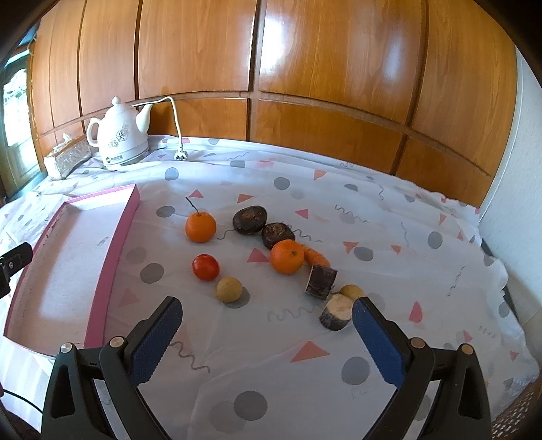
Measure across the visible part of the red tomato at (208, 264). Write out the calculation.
Actual size: about 2.8 cm
Opposite edges: (196, 277), (215, 258)
Size in the image = sqrt((215 - 196)^2 + (277 - 258)^2) = 27 px
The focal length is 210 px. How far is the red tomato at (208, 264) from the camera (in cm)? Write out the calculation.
Distance = focal length * actual size / size in the image = 210 * 2.8 / 27 = 21.8 cm
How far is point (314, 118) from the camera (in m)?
0.423
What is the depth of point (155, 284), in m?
0.205
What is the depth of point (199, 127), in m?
0.491
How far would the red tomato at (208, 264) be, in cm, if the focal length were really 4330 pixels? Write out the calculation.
Distance = focal length * actual size / size in the image = 4330 * 2.8 / 27 = 449.0 cm
